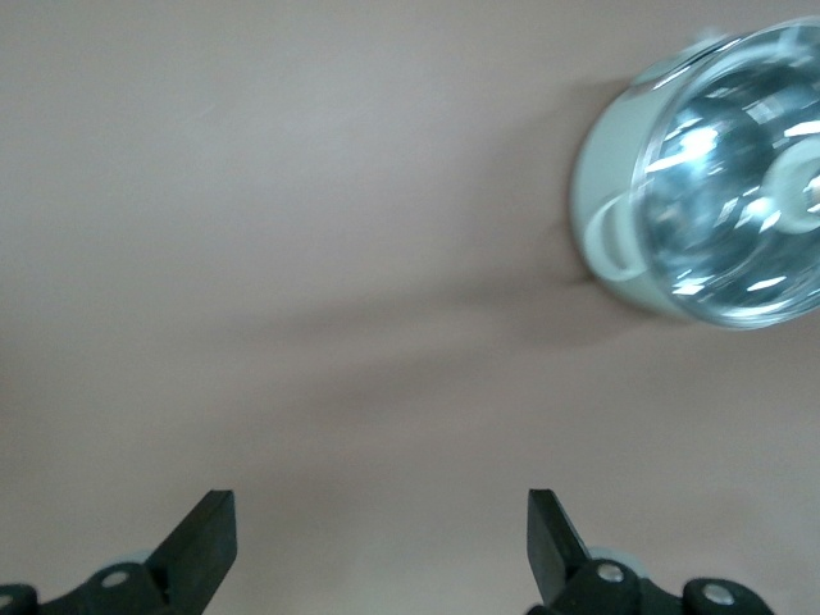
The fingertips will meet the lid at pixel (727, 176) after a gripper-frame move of 0.29 m to the right, 0.16 m up and 0.30 m forward.
